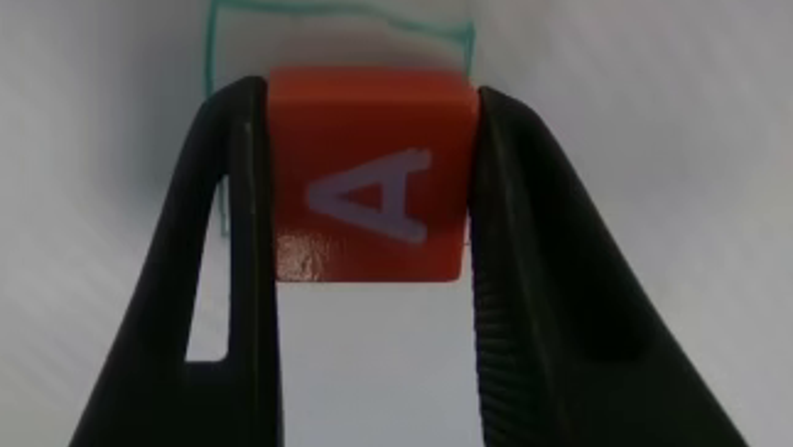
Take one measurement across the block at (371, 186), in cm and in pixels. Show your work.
Physical size ≈ 3.2 cm
Edge pixels: (371, 67), (371, 281)
Size in pixels = 281 − 67 = 214 px
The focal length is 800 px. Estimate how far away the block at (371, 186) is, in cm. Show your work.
Distance from the camera = focal length × physical size / size in pixels = 800 × 3.2 / 214 = 12.0 cm
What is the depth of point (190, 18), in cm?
12.0
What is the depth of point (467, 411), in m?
0.15
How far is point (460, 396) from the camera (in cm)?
15.1
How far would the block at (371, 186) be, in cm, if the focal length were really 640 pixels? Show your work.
Distance from the camera = focal length × physical size / size in pixels = 640 × 3.2 / 214 = 9.6 cm
